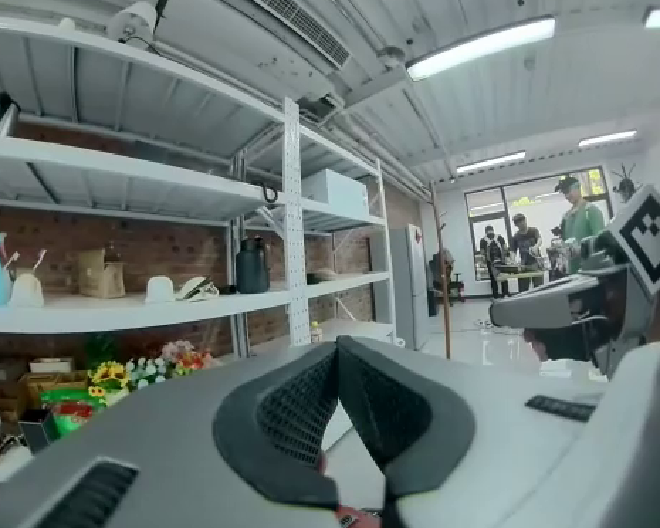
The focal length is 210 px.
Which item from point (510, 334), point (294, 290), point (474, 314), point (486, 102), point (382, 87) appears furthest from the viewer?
point (474, 314)

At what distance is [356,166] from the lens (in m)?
1.479

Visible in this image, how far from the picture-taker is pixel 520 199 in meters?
3.805

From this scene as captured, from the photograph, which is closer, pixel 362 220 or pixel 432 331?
pixel 362 220

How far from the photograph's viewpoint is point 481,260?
4.436 metres

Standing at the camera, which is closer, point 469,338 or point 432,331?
point 469,338

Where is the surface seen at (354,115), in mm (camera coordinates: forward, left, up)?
(2195, -288, 1770)

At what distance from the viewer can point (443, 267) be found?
4.883ft

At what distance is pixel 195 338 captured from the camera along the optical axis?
1.139 metres

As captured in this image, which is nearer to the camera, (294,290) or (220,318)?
(294,290)

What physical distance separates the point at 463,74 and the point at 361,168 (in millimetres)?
1606

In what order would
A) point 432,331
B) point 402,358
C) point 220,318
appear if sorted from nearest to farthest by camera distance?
point 402,358, point 220,318, point 432,331

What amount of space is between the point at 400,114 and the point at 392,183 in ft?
4.995

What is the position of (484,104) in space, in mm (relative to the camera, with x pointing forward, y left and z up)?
(1846, -1916, 1913)

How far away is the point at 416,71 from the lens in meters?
1.130

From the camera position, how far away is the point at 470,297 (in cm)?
451.0

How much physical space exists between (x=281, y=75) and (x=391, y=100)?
4.353 feet

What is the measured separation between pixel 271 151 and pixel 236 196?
684 millimetres

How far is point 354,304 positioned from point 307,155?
1.679 metres

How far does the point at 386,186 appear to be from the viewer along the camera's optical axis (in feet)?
11.290

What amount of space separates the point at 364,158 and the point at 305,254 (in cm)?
156.4

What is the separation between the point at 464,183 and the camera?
4424 millimetres

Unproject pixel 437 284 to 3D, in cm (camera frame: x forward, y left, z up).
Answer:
(461.3, -245.6, -50.7)
